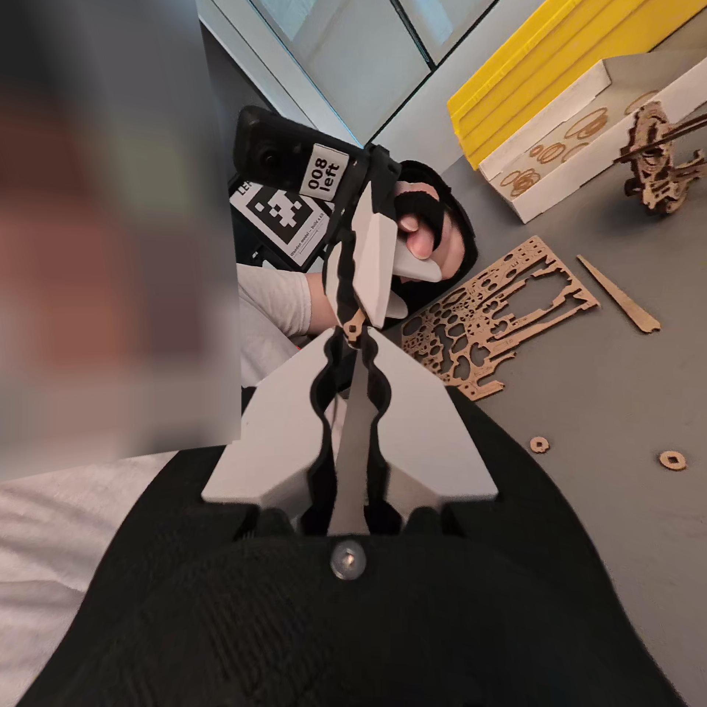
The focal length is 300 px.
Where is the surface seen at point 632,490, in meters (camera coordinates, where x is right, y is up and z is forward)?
(0.141, -0.070, 0.151)

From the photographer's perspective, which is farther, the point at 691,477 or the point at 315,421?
the point at 691,477

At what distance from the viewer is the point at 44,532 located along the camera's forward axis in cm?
21.2

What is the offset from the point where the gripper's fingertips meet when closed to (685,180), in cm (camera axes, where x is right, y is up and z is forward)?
(24.5, 11.4, 6.4)

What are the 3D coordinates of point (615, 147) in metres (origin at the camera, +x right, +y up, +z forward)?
(0.254, 0.199, 0.287)

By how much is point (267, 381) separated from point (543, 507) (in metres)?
0.08

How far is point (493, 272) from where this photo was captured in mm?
329

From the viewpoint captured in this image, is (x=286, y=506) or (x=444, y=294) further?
(x=444, y=294)

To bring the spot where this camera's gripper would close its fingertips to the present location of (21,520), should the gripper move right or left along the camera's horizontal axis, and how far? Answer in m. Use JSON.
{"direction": "left", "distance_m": 0.232}

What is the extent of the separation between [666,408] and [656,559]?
7.6 cm

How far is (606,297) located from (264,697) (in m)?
0.28

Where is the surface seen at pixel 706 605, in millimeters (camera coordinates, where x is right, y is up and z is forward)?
(138, -99, 116)

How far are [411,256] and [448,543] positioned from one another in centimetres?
16.4

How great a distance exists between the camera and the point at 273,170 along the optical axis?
0.22 metres

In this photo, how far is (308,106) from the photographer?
7.732ft

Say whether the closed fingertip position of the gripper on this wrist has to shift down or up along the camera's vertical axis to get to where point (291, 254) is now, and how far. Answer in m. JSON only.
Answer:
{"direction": "up", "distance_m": 0.292}

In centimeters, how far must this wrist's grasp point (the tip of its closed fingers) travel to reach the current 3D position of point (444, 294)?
26.0

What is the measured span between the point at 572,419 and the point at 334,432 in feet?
0.83

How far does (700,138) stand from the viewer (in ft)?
0.80

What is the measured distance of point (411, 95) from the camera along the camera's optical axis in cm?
224.1

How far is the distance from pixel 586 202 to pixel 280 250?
76.9 centimetres

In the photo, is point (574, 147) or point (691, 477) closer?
point (691, 477)

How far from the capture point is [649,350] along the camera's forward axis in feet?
0.59

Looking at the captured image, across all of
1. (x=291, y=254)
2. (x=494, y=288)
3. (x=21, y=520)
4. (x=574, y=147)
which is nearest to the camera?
(x=21, y=520)

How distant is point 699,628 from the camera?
11.4 cm

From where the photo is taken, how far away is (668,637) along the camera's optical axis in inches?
4.65

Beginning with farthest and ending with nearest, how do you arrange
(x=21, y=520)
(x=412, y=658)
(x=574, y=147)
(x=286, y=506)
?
1. (x=574, y=147)
2. (x=21, y=520)
3. (x=286, y=506)
4. (x=412, y=658)
